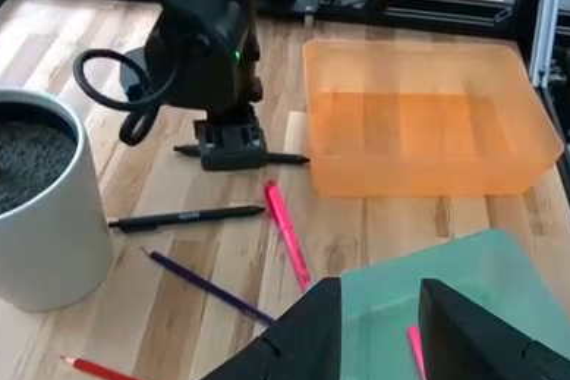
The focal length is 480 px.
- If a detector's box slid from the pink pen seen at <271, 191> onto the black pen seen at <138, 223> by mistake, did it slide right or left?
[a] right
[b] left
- b
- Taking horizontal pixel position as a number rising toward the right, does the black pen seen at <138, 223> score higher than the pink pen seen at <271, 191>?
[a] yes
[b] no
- b
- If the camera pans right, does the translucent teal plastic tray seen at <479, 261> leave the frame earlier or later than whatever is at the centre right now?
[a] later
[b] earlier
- a
